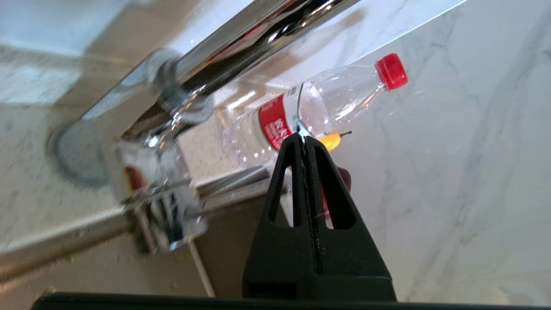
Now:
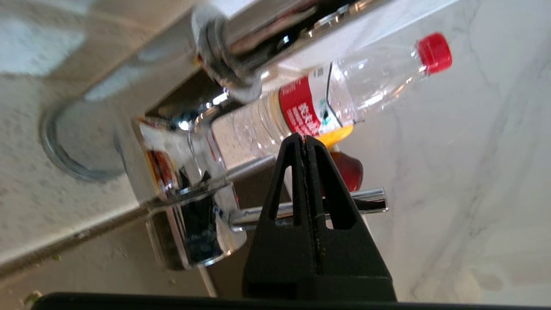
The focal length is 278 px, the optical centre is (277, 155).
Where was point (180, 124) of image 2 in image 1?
[147, 142]
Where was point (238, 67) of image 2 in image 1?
[187, 96]
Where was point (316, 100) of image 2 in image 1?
[289, 116]
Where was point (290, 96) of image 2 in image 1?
[268, 113]
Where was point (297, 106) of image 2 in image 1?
[273, 122]
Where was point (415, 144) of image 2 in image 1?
[403, 154]
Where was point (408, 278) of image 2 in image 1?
[403, 286]
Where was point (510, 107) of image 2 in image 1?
[490, 117]
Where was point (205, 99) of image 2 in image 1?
[164, 120]
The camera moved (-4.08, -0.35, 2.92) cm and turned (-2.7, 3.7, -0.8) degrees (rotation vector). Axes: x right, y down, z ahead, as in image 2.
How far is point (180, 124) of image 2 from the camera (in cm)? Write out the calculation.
Match in image 1: (147, 142)
Lens distortion: small
With the camera's turn undone = (147, 142) rotated by (2.7, -3.7, 0.8) degrees = (124, 126)
Parallax in x = 124 - 180 = -56 px
Pixels from centre = 124 - 277 = -153 px
Depth = (focal length · move right - pixels from centre · move ahead) / parallax = (278 · (-4.08) - (-153) · 2.92) / (-56) = (-1134.24 - (-446.76)) / (-56) = -687.48 / (-56) = 12.3 cm
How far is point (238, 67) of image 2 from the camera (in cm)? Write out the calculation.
Match in image 1: (187, 96)
Lens distortion: small
With the camera's turn undone = (187, 96) rotated by (2.7, -3.7, 0.8) degrees = (167, 79)
Parallax in x = 167 - 238 = -71 px
Pixels from centre = 167 - 277 = -110 px
Depth = (focal length · move right - pixels from centre · move ahead) / parallax = (278 · (-4.08) - (-110) · 2.92) / (-71) = (-1134.24 - (-321.2)) / (-71) = -813.04 / (-71) = 11.5 cm
